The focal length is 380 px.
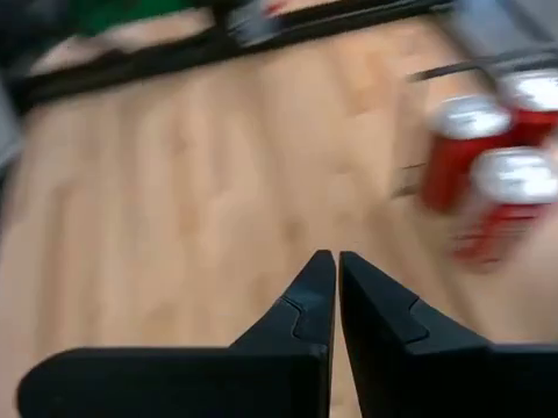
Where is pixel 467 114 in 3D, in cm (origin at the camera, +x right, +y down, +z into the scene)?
(16.2, -8.1, 31.2)

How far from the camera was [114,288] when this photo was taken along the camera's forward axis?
0.468m

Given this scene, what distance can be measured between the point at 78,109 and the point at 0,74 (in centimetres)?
13.2

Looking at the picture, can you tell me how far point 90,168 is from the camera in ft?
1.917

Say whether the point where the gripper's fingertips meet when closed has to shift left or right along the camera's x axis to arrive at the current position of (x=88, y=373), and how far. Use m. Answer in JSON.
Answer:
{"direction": "left", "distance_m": 0.036}

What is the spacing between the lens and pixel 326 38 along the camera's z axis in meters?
0.672

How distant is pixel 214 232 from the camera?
0.489m

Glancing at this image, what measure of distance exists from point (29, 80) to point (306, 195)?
0.564m

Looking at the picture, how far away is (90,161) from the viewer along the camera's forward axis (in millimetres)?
592

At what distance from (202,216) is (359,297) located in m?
0.443

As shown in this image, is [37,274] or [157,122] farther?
[157,122]

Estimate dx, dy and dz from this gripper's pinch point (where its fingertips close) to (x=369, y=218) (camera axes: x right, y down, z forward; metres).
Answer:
(0.093, -0.006, 0.356)

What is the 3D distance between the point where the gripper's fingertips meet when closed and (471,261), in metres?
0.285

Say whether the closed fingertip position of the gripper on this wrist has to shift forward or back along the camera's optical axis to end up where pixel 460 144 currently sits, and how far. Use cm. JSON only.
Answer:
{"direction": "forward", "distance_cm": 19.7}

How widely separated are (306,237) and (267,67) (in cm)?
33.7

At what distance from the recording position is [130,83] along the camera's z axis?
68.7cm

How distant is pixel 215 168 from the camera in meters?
0.545

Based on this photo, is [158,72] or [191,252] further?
[158,72]

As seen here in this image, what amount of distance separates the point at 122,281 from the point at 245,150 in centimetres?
23.8

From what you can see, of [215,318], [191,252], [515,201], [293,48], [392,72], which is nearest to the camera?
[515,201]

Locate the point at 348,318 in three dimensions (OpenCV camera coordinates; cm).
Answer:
(1.7, 2.6, 9.0)

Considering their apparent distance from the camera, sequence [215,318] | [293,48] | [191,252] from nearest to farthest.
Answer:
[215,318] → [191,252] → [293,48]

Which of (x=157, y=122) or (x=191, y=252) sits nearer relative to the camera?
(x=191, y=252)

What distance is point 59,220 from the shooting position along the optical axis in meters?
0.538

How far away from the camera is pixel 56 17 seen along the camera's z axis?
64.4 cm

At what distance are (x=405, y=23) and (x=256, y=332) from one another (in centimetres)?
73.4

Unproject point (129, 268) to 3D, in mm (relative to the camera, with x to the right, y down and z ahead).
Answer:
(-182, 73, 479)
